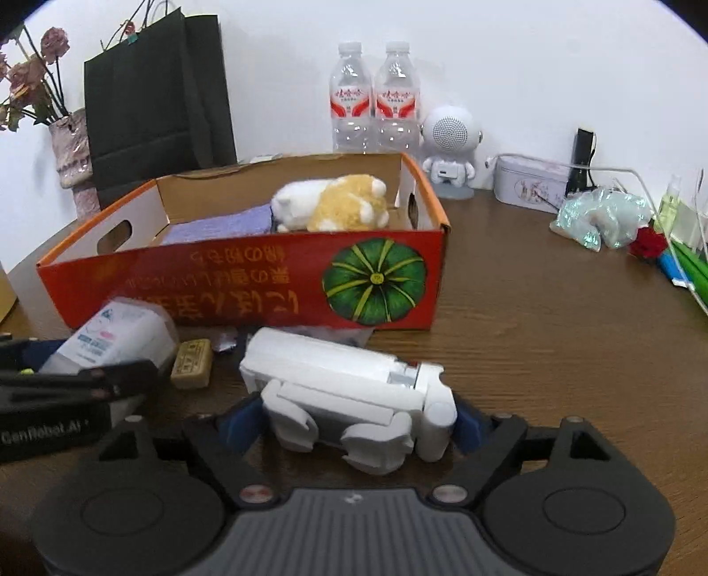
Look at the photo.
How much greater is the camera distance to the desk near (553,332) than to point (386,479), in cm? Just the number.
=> 7.3
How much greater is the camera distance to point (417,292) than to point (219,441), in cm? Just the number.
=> 11.2
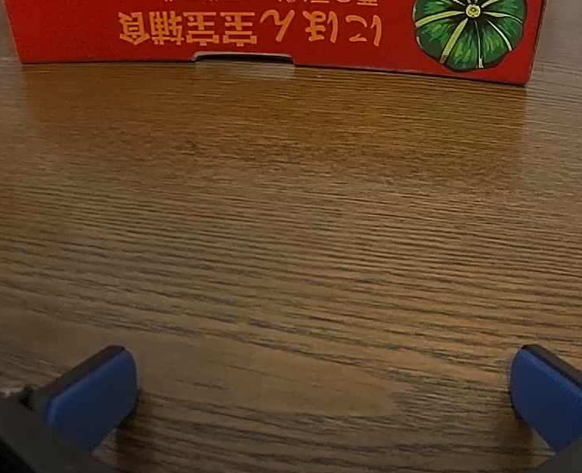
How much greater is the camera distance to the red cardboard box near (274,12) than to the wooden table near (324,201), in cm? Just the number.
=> 7.2
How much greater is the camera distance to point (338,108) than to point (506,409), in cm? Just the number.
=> 13.0
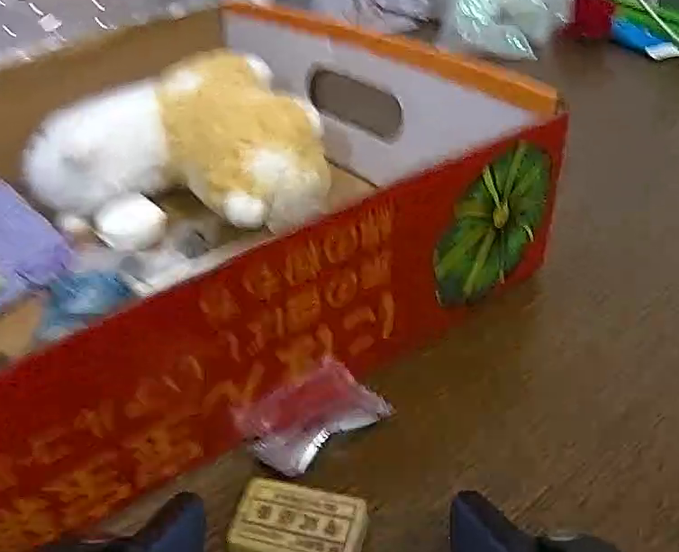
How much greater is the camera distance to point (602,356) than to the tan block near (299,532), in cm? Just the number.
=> 6.4
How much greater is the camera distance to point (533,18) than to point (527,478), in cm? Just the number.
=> 30.7
